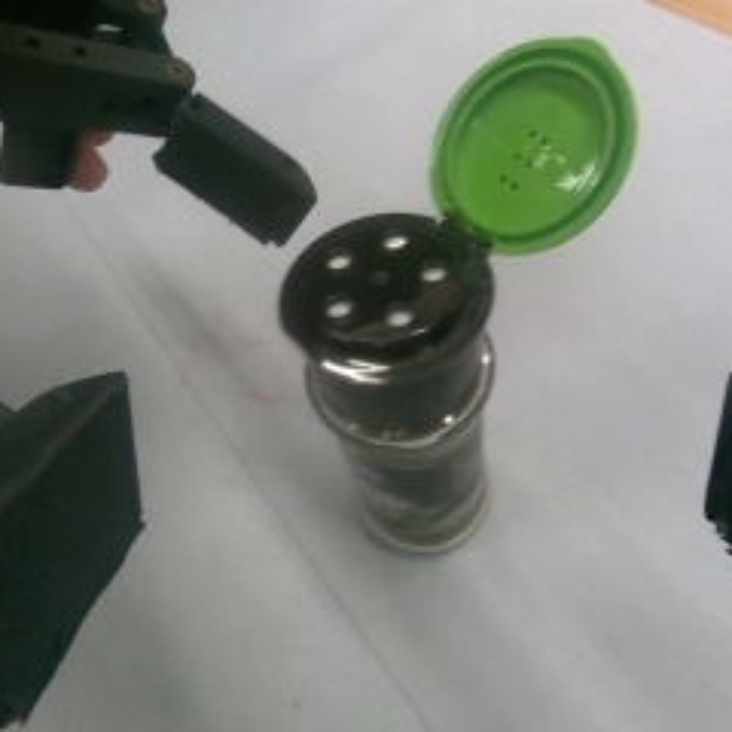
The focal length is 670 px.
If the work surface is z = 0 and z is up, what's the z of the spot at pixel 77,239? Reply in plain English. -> Its height is 0.0 cm.
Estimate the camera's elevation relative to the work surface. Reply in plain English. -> The camera is at 20.0 cm.
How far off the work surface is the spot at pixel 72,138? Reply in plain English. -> Its height is 10.6 cm.
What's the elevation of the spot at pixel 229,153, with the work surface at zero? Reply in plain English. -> Its height is 9.6 cm.
